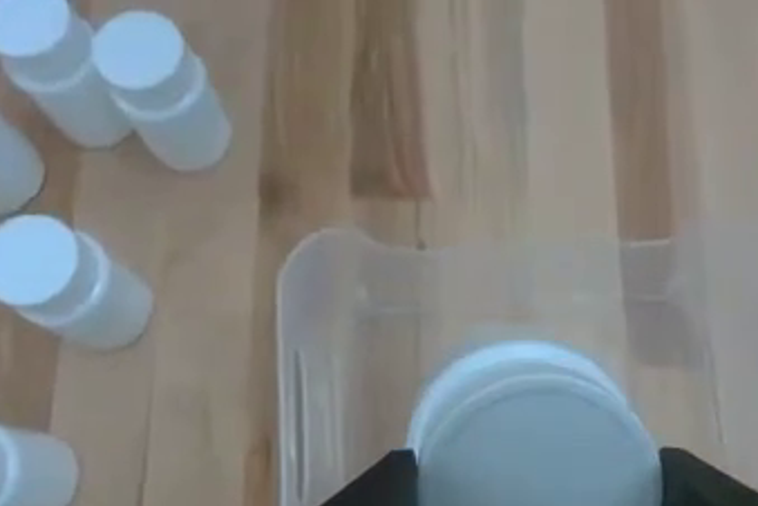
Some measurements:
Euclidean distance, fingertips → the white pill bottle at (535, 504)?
0.6 centimetres.
